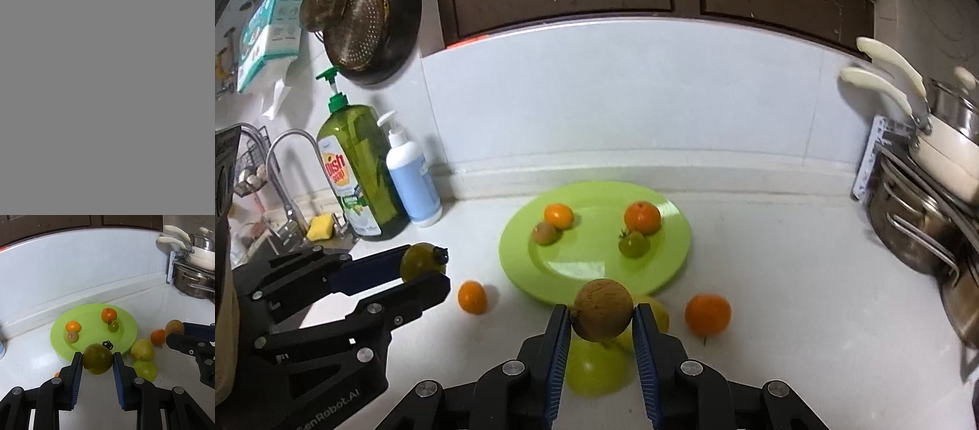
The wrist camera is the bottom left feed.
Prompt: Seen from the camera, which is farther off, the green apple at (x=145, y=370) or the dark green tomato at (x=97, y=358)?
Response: the green apple

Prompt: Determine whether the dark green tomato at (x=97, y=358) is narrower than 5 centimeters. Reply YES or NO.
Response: YES

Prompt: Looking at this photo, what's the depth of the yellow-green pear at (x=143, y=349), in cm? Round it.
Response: around 24 centimeters

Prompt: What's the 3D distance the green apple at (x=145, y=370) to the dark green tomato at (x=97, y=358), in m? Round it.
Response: around 0.13 meters

